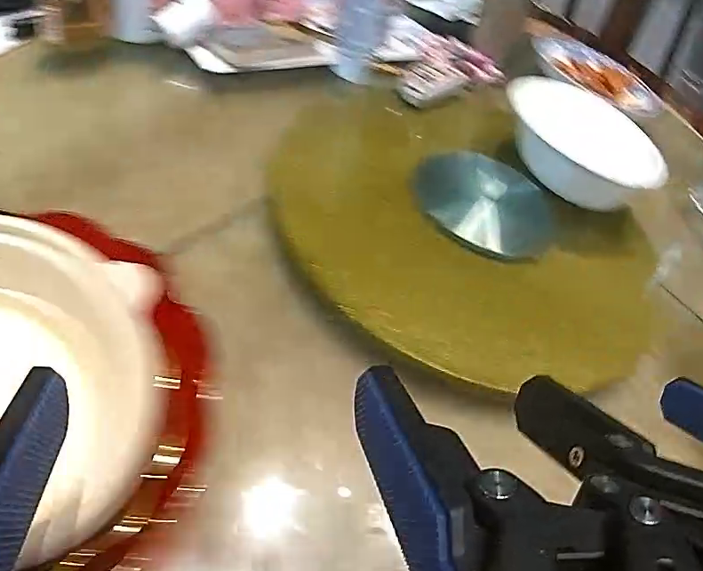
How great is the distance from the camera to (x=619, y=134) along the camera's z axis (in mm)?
468

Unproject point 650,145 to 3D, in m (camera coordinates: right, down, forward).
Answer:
(0.286, -0.117, 0.446)

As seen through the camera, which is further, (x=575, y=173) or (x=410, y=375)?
(x=575, y=173)

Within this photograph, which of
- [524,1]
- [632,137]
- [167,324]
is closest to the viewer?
[167,324]

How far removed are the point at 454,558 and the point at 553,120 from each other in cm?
46.9

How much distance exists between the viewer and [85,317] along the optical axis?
18.8 cm

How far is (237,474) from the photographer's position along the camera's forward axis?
26.6 cm

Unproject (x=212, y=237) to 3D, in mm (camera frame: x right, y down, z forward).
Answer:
(-95, -32, 367)

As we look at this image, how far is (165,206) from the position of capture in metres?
0.375

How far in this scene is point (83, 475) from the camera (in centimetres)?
15.5

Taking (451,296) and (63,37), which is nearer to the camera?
(451,296)

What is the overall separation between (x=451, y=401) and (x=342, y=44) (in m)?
0.344

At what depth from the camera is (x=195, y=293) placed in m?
0.333

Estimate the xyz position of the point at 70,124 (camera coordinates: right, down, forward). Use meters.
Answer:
(-0.239, -0.139, 0.414)

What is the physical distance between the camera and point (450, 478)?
0.090 m

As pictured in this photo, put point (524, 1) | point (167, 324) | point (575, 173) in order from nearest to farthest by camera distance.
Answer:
point (167, 324)
point (575, 173)
point (524, 1)

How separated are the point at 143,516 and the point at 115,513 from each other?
0.036 ft

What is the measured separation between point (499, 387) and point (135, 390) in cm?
21.6

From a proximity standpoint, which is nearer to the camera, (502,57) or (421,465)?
(421,465)

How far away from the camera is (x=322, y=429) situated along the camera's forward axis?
295 millimetres

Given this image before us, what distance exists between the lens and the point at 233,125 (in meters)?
0.458

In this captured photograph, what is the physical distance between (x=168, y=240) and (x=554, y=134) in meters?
0.350

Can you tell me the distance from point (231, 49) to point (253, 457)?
384mm
